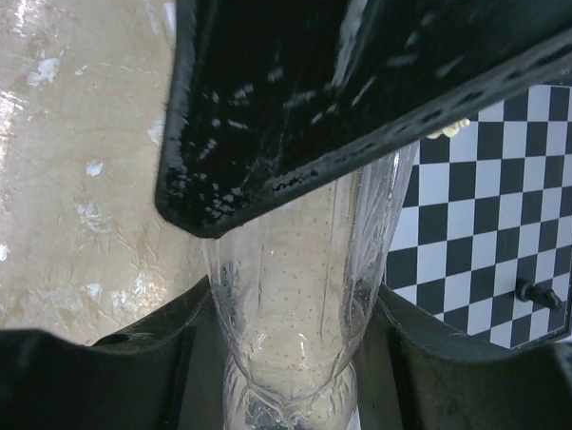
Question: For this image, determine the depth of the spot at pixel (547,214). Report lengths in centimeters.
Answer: approx. 40.2 centimeters

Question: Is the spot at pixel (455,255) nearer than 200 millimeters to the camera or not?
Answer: no

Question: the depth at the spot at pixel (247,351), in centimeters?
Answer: approx. 12.0 centimeters

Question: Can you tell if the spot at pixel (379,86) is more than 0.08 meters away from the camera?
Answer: no

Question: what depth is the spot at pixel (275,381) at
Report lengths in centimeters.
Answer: approx. 12.2 centimeters

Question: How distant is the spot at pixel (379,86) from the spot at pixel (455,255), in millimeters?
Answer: approx. 337 millimeters

